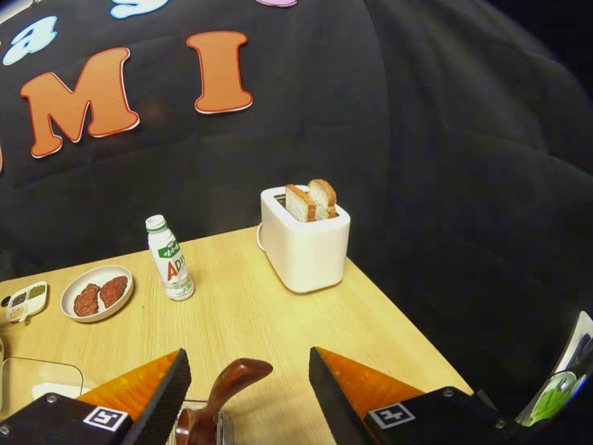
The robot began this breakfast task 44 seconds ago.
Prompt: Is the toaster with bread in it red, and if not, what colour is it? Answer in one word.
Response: White

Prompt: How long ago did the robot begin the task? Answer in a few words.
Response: 44 seconds ago

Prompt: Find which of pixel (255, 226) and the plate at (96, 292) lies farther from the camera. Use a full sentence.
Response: From the camera's viewpoint, the farther of pixel (255, 226) and the plate at (96, 292) is pixel (255, 226).

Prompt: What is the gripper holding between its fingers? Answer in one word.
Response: Nothing

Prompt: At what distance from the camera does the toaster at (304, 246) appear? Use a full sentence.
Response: The distance between the lens and the toaster at (304, 246) is 411 mm.

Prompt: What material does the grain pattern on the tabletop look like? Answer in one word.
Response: Wood

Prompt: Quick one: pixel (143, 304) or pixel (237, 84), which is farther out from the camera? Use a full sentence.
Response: From the camera's viewpoint, the farther of pixel (237, 84) and pixel (143, 304) is pixel (237, 84).

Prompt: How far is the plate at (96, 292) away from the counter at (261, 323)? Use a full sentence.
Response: The counter at (261, 323) lies at a distance from the plate at (96, 292) of about 407 mm.

